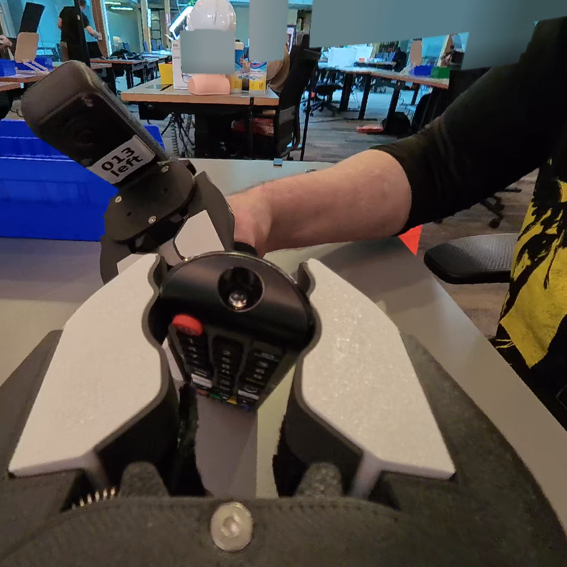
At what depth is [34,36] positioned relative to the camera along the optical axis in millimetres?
2686

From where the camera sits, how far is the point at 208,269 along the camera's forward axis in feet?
0.296

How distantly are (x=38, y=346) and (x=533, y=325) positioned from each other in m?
0.372

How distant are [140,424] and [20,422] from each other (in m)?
0.023

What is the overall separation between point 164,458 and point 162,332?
136mm

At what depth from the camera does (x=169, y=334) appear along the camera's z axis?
10.7 cm

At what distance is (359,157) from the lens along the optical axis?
390 millimetres

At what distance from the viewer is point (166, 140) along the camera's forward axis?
3900 millimetres

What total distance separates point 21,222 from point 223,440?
1.195ft

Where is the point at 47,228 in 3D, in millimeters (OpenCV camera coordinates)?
(-289, -68, 386)

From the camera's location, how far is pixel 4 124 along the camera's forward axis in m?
0.484

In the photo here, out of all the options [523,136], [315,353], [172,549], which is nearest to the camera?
[172,549]

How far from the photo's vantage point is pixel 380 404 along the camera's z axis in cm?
7.4

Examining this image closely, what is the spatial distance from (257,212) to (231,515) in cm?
26.9

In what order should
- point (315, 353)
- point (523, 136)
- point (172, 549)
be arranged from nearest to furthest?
1. point (172, 549)
2. point (315, 353)
3. point (523, 136)

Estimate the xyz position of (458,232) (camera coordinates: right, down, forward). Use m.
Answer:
(1.117, -0.335, 2.492)

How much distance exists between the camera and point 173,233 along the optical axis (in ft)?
0.749

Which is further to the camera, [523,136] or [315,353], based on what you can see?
[523,136]

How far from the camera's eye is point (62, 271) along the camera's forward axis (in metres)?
0.345

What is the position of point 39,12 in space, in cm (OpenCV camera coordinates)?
(-200.9, -223.1, 261.0)

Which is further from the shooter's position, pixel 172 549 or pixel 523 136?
pixel 523 136

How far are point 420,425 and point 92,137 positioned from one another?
0.696ft
